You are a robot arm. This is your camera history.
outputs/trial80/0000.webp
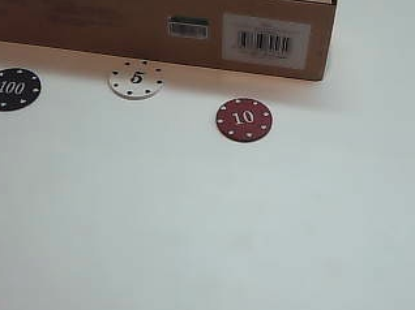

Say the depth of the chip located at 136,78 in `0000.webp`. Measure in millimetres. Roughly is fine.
approx. 427 millimeters
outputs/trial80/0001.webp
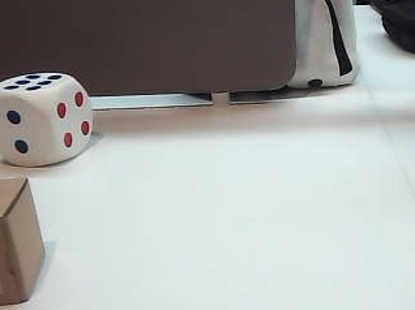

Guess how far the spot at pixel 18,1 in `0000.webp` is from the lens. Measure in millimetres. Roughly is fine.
approx. 423 millimeters
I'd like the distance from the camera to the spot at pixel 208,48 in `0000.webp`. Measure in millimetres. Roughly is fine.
approx. 425 millimeters
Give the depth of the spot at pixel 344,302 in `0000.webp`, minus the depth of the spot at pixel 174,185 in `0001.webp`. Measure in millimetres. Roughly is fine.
-257 millimeters
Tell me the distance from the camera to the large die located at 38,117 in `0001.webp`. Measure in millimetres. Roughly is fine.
approx. 623 millimeters
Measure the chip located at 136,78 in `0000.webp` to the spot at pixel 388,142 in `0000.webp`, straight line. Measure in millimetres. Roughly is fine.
approx. 182 millimeters
